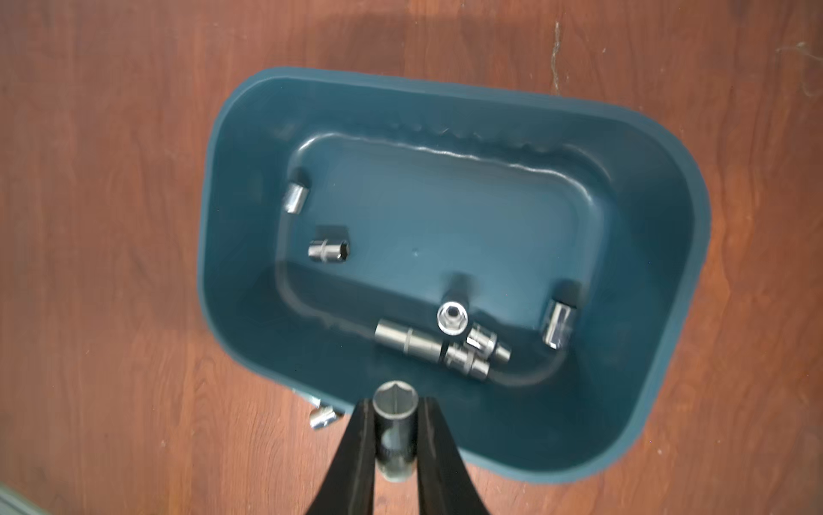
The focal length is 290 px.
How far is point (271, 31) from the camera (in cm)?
21.8
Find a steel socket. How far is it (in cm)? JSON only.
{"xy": [394, 440], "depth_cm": 8.1}
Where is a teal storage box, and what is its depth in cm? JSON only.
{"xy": [659, 222], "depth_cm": 13.1}
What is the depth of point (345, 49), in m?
0.206
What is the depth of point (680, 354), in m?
0.175
